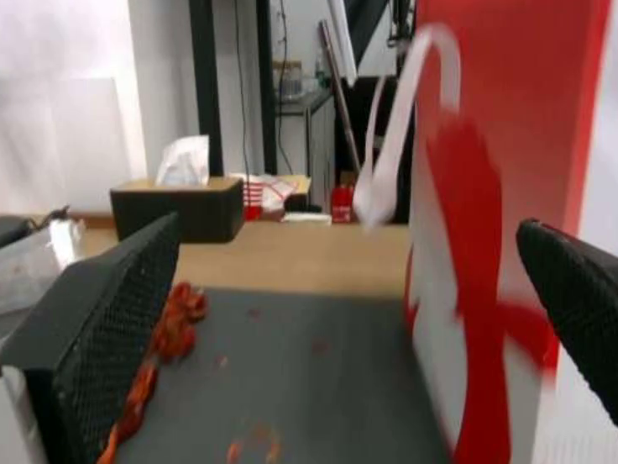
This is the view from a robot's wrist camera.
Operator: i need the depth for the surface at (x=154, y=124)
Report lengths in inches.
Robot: approximately 35.4 inches
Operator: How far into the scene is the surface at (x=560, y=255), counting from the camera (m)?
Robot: approximately 0.100 meters
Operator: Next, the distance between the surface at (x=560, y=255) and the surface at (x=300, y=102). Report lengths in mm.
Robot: approximately 1847 millimeters
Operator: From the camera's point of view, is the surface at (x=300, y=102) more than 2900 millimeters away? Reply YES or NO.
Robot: NO
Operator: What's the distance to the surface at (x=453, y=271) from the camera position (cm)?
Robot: approximately 29.2 centimeters
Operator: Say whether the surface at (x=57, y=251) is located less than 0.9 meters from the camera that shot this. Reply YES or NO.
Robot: YES
